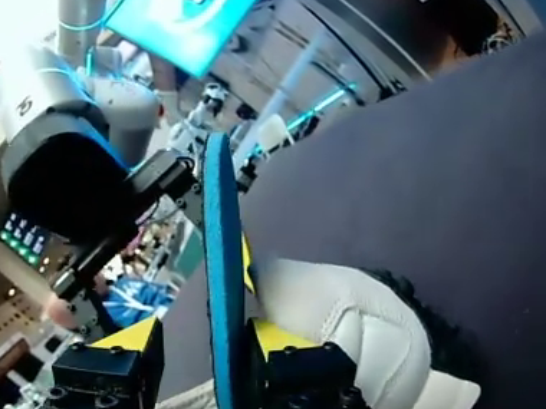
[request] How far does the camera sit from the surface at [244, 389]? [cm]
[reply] 9.2 centimeters
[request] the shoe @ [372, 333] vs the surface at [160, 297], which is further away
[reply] the surface at [160, 297]
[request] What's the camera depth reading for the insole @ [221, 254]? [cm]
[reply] 9.5 centimeters
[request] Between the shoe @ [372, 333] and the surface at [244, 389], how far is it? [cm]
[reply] 4.9 centimeters
